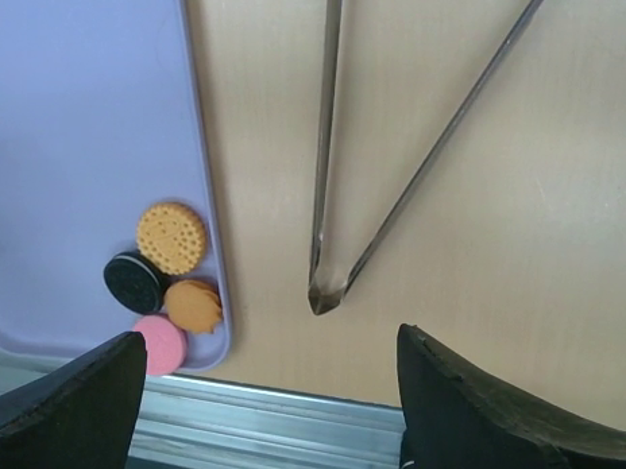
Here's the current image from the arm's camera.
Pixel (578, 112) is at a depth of 10.8 inches.
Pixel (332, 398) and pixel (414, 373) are 10.0 inches apart.
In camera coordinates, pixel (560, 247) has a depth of 11.7 inches.
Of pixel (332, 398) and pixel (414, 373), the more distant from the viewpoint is pixel (332, 398).
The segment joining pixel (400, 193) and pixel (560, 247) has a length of 3.6 inches.
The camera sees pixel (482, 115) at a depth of 11.2 inches.
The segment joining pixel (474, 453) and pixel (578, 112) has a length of 9.3 inches.
